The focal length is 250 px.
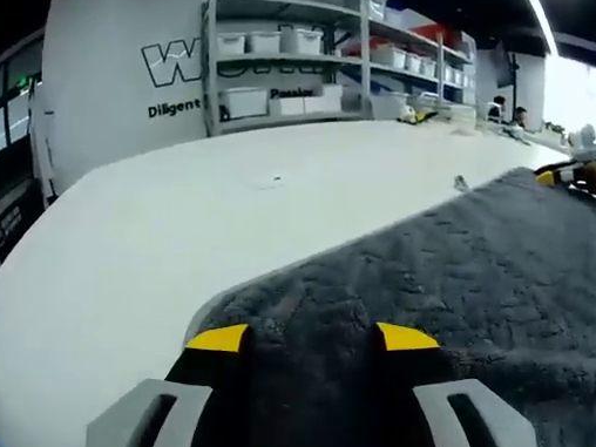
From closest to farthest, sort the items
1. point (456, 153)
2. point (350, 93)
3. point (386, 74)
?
point (456, 153)
point (350, 93)
point (386, 74)

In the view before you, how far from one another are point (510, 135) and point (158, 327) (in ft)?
6.053

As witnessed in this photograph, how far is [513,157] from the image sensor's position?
52.5 centimetres

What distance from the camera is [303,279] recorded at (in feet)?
0.452

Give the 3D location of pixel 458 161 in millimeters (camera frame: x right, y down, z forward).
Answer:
(339, -131, 438)

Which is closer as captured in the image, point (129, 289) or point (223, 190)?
point (129, 289)

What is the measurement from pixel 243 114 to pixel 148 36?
4.358 feet

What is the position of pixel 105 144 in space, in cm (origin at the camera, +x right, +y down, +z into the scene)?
(-184.0, -72.5, 174.2)

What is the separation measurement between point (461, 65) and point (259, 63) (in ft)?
13.091

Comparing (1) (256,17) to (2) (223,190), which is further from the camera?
(1) (256,17)

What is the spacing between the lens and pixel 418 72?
2.585 metres

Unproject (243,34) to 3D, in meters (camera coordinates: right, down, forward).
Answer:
(-0.484, -1.586, 1.622)

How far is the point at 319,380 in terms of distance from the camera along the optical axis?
0.082 m

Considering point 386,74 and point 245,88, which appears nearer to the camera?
point 245,88

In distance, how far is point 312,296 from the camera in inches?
4.96

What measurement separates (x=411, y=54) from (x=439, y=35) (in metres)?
0.807

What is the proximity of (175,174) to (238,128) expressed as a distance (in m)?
2.096

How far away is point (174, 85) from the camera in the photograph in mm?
1896

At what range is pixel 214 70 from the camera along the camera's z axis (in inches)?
60.29

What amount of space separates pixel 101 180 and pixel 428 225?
2.186 ft

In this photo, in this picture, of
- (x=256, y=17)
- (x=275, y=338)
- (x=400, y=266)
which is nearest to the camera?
(x=275, y=338)

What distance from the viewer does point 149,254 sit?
198mm

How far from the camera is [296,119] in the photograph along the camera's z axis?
2.101m
